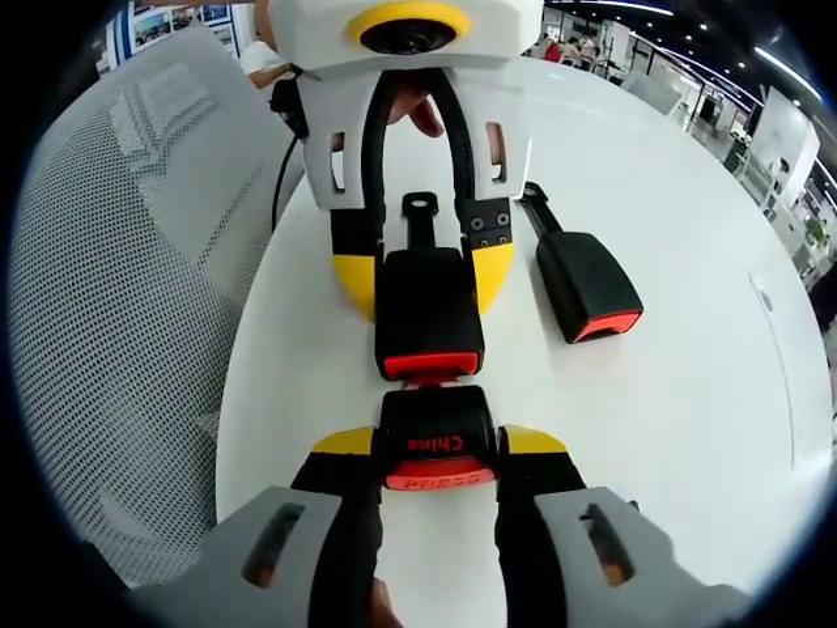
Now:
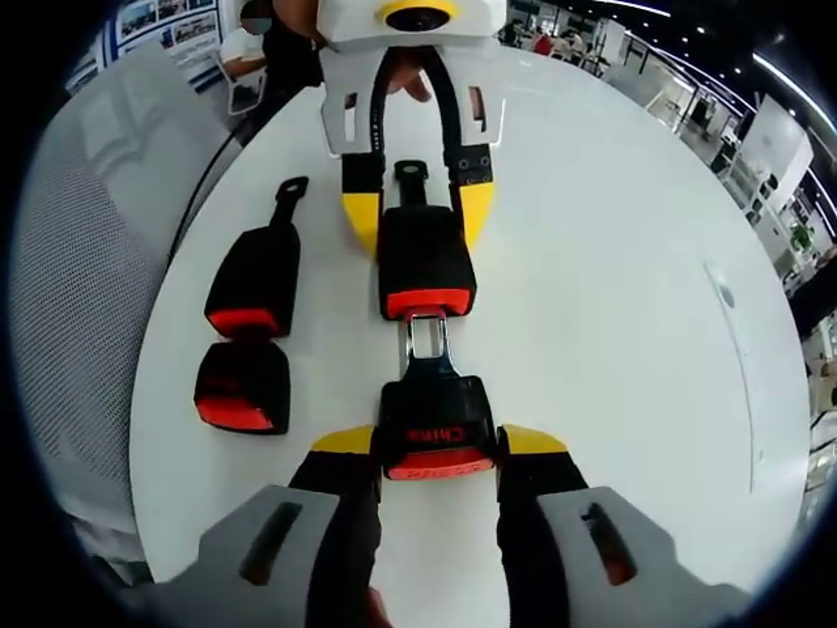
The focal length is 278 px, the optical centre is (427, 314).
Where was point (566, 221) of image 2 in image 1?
[658, 243]
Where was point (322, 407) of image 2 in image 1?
hidden
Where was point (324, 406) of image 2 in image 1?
hidden
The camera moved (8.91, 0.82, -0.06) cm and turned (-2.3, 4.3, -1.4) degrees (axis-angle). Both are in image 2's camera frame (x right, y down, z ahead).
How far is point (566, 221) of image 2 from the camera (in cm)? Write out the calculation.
Same point in image 1: (658, 243)
Lens distortion: too large to triangulate
Estimated depth ≈ 20.4 cm
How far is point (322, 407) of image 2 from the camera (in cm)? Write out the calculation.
Same point in image 1: hidden, so can't triangulate
Estimated depth ≈ 13.1 cm
